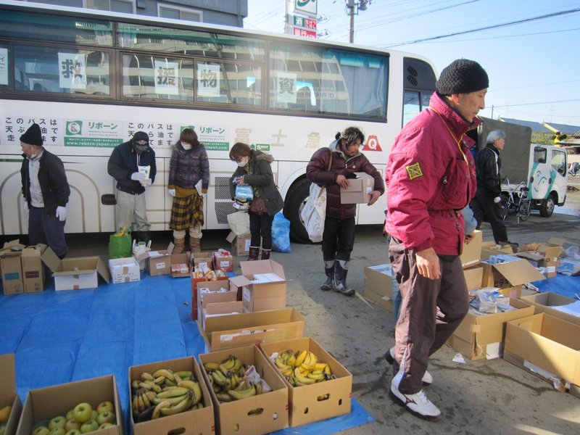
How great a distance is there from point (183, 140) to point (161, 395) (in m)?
4.11

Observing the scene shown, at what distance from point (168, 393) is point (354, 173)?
121 inches

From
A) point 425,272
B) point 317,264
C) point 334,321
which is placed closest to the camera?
point 425,272

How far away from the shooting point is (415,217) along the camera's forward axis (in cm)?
213

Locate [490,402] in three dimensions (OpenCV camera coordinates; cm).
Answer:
(139, 128, 276)

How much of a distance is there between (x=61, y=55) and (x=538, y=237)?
988 centimetres

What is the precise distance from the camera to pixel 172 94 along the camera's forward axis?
594 centimetres

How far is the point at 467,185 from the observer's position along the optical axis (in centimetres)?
232

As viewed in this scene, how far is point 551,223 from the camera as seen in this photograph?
1162cm

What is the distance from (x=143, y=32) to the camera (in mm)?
5727

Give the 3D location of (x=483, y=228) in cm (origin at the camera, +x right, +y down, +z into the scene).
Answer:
(495, 29, 1020)

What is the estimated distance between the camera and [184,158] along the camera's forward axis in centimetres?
571

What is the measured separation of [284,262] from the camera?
5.99 m

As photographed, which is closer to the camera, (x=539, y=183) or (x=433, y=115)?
(x=433, y=115)

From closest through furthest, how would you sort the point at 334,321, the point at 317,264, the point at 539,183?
the point at 334,321
the point at 317,264
the point at 539,183

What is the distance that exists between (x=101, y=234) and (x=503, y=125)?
10854mm

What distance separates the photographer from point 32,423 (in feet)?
6.58

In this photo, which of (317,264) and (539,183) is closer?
(317,264)

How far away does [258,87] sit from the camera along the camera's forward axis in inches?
250

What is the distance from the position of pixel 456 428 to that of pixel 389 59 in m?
6.20

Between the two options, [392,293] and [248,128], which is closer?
[392,293]

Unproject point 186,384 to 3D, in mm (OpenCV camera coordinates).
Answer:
(-593, 959, 2291)

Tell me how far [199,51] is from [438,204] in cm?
492
